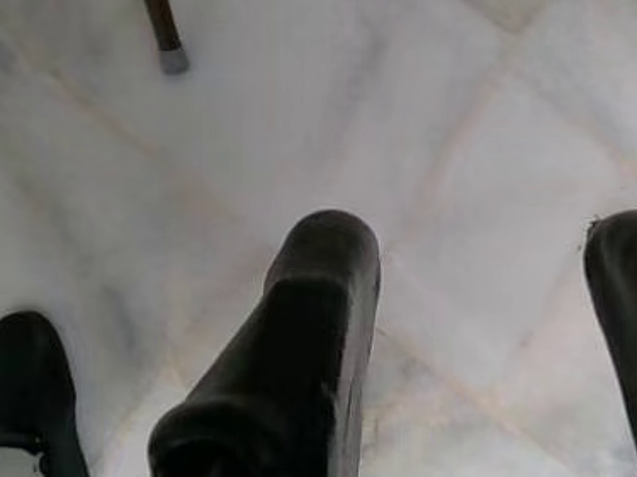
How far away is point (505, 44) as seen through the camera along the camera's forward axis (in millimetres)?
592

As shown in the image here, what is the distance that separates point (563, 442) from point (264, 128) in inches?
15.11

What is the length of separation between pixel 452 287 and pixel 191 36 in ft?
1.095

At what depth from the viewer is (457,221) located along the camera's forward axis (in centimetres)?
60.2

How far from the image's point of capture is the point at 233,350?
6.7 centimetres

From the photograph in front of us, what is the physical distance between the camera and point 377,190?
613 mm

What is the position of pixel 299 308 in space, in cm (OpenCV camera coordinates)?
(-0.2, 0.7, 7.1)

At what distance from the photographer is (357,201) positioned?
0.615m

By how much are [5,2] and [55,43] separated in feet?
0.212

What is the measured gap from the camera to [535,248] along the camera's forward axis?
0.592 meters

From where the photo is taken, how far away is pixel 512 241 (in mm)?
595

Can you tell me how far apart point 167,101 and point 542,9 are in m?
0.354

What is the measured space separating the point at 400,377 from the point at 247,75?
307mm

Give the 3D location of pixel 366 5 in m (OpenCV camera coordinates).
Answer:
(0.043, -0.214, 0.610)

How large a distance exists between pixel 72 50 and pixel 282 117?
211 millimetres

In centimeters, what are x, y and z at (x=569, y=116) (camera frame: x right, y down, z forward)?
(22.4, -10.9, 58.6)

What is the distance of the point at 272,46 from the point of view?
0.623 meters

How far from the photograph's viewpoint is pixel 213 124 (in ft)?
2.076
